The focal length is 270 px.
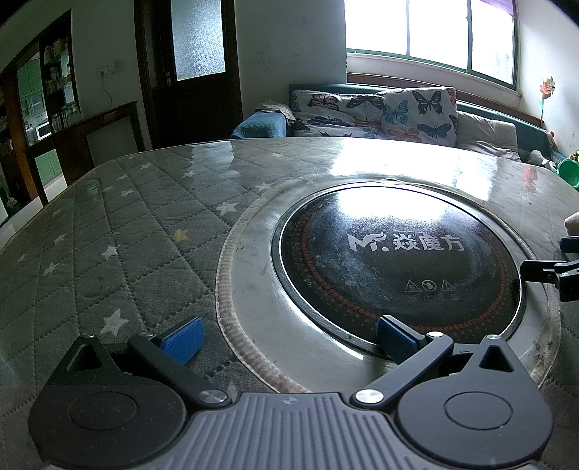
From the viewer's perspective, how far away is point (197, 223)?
9.90 inches

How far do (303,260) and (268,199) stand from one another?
104mm

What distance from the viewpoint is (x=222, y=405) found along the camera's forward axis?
0.059m

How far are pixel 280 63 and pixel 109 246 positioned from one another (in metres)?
1.937

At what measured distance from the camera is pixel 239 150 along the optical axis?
0.434m

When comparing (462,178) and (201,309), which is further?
(462,178)

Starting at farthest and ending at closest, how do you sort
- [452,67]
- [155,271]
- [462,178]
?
[452,67]
[462,178]
[155,271]

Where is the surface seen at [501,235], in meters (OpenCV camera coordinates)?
(0.225, -0.020, 0.223)

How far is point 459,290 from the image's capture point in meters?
0.171

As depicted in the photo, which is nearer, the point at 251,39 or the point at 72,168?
the point at 251,39

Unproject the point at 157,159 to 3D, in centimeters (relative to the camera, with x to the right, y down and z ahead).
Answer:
(-25.6, -18.2, 44.9)

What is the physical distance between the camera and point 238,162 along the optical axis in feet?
1.249

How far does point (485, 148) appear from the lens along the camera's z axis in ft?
4.614

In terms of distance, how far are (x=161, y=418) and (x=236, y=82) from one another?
2.151m

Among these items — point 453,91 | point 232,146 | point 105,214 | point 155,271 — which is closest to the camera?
point 155,271

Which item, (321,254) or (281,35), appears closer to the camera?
(321,254)

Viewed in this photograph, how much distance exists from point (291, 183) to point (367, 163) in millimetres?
131

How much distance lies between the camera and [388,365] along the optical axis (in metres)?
0.133

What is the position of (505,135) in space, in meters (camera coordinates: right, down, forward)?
(1.626, -0.899, 1.403)

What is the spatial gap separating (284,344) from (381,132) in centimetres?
172.1

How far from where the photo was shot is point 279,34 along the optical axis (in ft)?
4.751

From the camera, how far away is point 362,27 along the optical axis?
6.007ft

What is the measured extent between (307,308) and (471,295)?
0.124m
